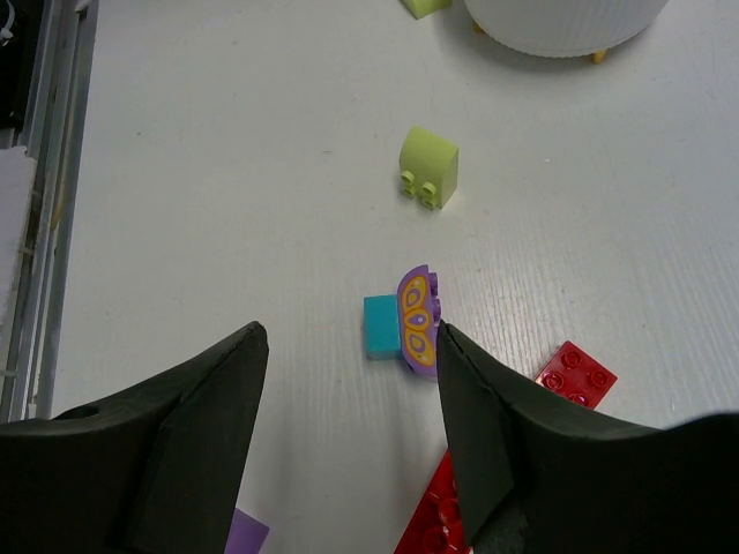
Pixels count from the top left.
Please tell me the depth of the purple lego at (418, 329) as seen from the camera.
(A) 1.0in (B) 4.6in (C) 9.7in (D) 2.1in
(C)

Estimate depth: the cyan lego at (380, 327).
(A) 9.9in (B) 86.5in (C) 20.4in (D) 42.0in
(A)

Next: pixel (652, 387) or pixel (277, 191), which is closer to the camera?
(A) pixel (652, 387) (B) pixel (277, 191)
(A)

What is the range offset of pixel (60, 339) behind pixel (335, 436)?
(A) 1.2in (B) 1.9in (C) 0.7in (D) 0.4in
(B)

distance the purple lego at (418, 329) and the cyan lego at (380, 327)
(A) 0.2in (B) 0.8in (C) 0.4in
(B)

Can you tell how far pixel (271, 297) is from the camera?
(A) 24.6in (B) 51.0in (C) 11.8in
(C)

